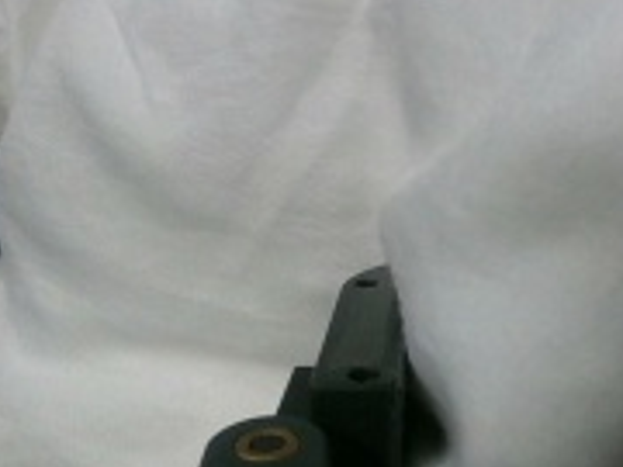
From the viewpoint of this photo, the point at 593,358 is 2.6 in away.
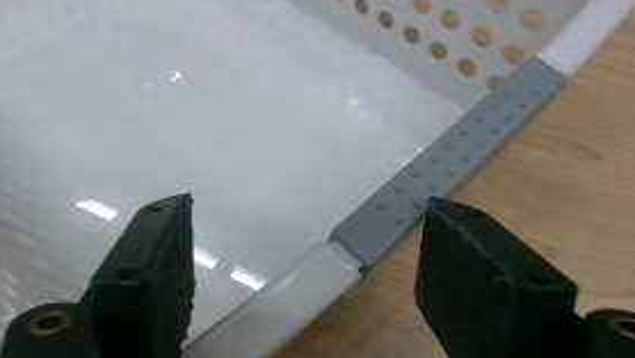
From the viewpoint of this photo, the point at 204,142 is 8.7 in away.
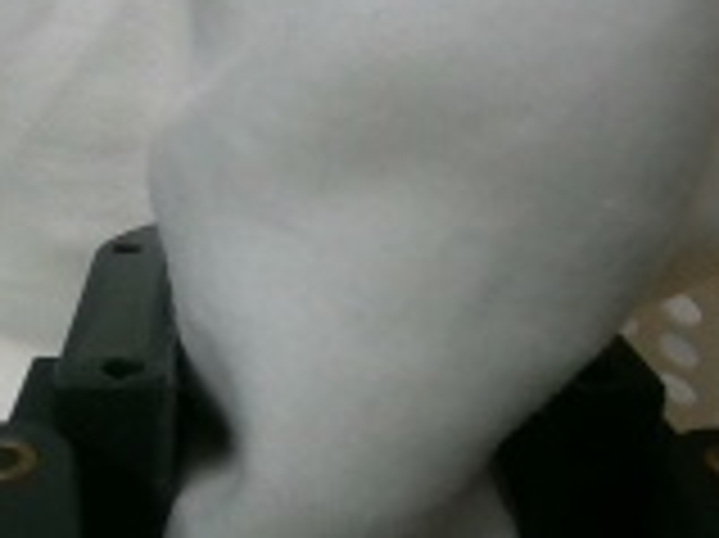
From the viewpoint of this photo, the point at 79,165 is 4.6 in away.
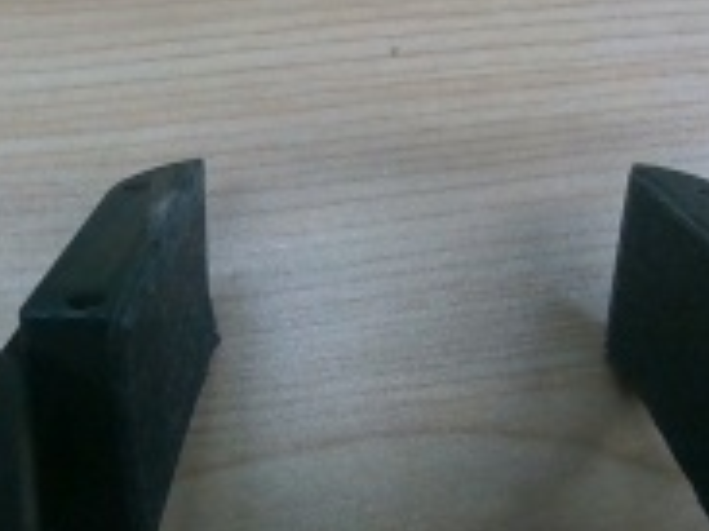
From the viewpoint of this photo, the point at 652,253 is 3.5 in away.
